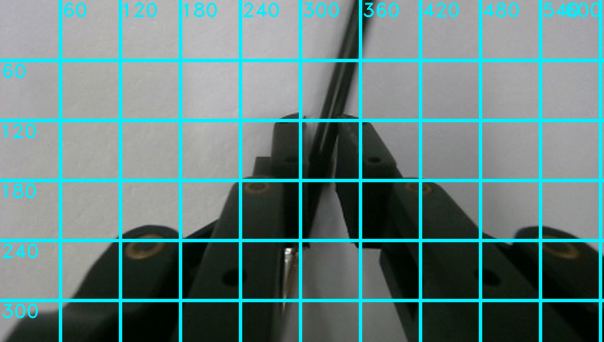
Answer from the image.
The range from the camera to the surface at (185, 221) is 0.108 metres.
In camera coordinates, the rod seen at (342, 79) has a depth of 0.108 metres.
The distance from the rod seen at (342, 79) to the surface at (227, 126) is 0.043 metres.
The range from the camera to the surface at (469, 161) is 0.109 metres.
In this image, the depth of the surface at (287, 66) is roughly 0.108 metres.
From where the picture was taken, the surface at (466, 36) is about 0.109 metres away.
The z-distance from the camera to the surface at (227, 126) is 0.108 metres.
